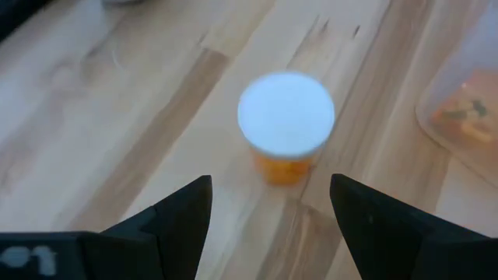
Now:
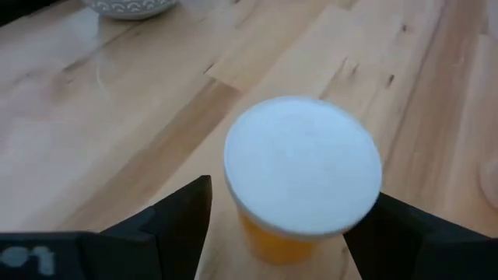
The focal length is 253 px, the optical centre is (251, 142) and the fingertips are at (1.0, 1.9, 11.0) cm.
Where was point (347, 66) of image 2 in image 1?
[319, 23]
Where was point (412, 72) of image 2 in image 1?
[377, 20]
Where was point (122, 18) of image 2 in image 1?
[121, 1]
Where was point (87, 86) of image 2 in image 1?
[108, 68]
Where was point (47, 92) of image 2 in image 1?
[78, 77]
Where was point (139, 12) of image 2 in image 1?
out of view
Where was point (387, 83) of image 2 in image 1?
[353, 34]
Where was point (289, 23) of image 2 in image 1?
out of view
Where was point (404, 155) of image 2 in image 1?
[359, 95]
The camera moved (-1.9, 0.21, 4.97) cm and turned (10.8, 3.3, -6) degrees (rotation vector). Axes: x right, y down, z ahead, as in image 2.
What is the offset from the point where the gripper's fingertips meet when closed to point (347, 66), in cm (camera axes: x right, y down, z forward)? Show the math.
Same point in image 1: (319, 23)
Lens distortion: small
With the camera's turn undone = (319, 23) rotated by (-10.8, -3.3, 6) degrees = (309, 84)
Disparity in x = 309 - 347 = -38 px
Pixels from centre = 309 - 251 = 58 px
Depth = (focal length * move right - pixels from centre * move ahead) / disparity = (253 * (-1.9) - 58 * 4.97) / (-38) = (-480.7 - 288.26) / (-38) = -768.96 / (-38) = 20.2 cm
Right of the camera = (x - centre x) * depth / focal length = (347 - 251) * 20.2 / 253 = 7.7 cm
Down from the camera = (y - centre y) * depth / focal length = (66 - 142) * 20.2 / 253 = -6.1 cm
Offset = (right, down, depth) - fingertips = (7.7, -6.1, 20.2) - (1.0, 1.9, 11.0) = (6.7, -8.0, 9.2) cm
Is that point where the fingertips would close? no
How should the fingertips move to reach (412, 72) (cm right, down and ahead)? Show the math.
Same point in image 1: (377, 20)
Lens distortion: small
With the camera's turn undone = (377, 20) rotated by (-10.8, -3.3, 6) degrees = (361, 88)
Disparity in x = 361 - 412 = -51 px
Pixels from centre = 361 - 251 = 110 px
Depth = (focal length * move right - pixels from centre * move ahead) / disparity = (253 * (-1.9) - 110 * 4.97) / (-51) = (-480.7 - 546.7) / (-51) = -1027.4 / (-51) = 20.1 cm
Right of the camera ~ 13.0 cm
Down from the camera ~ -5.7 cm
Offset = (right, down, depth) - fingertips = (13.0, -5.7, 20.1) - (1.0, 1.9, 11.0) = (12.0, -7.6, 9.1) cm
Is that point where the fingertips would close? no
